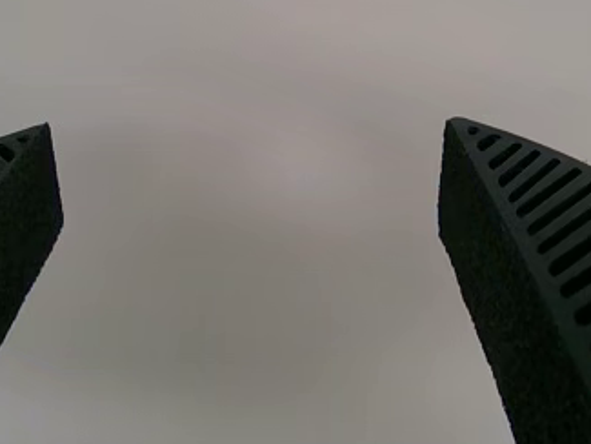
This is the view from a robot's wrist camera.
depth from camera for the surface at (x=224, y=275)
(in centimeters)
About 25.9 cm.
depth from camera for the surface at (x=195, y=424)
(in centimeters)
About 23.7 cm.
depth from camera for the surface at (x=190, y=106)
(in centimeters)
About 28.2 cm.
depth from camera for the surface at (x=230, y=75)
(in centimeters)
About 29.3 cm.
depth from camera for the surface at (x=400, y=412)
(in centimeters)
About 25.7 cm.
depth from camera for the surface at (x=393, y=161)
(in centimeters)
About 29.8 cm.
